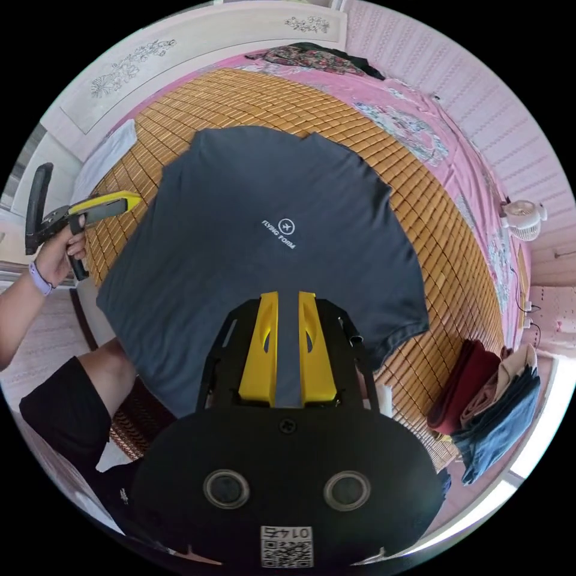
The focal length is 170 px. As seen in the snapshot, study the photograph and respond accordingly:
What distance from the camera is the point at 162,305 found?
0.27 metres

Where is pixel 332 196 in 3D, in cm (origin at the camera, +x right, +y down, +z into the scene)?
(8.7, -19.4, 29.9)

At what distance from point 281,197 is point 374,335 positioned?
0.32 meters

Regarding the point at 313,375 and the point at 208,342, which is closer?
the point at 313,375

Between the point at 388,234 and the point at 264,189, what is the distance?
267mm

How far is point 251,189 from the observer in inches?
11.41

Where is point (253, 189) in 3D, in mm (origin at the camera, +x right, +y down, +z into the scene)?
(-71, -203, 290)

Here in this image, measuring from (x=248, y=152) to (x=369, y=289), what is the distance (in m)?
0.39

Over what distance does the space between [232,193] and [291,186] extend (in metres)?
0.12

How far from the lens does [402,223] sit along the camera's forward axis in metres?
0.31

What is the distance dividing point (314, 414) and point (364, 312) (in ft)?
0.92

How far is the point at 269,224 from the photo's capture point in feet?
0.95

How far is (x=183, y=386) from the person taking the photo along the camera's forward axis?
26.7 centimetres

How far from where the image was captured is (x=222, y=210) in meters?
0.28

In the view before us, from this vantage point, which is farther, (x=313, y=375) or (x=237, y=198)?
(x=237, y=198)

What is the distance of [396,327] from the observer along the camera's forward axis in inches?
11.68

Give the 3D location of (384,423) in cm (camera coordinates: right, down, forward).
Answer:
(3.2, 4.5, 4.2)

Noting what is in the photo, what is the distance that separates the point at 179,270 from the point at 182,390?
0.24 m

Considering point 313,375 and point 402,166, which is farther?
point 402,166

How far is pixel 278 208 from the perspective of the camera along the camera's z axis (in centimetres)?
29.2

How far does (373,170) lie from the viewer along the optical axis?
11.87 inches
